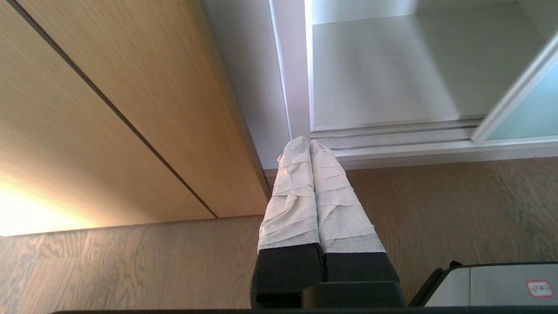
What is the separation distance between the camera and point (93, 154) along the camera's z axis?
463mm

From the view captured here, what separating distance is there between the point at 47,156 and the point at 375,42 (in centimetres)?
97.6

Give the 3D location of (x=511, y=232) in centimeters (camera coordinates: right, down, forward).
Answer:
(57.1, 17.5, 70.5)

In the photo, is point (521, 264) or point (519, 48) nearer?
point (521, 264)

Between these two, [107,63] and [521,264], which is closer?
[107,63]

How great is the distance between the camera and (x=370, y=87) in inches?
35.09

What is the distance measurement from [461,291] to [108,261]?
32.62 inches

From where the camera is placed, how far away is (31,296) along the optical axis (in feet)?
2.476

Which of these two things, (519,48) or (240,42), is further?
(519,48)

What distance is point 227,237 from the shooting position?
2.555 ft

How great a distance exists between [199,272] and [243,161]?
1.303ft

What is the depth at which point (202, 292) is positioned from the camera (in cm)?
71.8

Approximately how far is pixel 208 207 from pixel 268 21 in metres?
0.461

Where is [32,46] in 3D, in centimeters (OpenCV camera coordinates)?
(-25.0, -11.7, 28.6)

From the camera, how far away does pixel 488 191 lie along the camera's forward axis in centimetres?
76.3

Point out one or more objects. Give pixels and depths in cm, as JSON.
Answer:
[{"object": "floor", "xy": [131, 271], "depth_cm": 76.0}]

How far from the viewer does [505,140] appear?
0.752 metres

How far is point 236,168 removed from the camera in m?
0.533
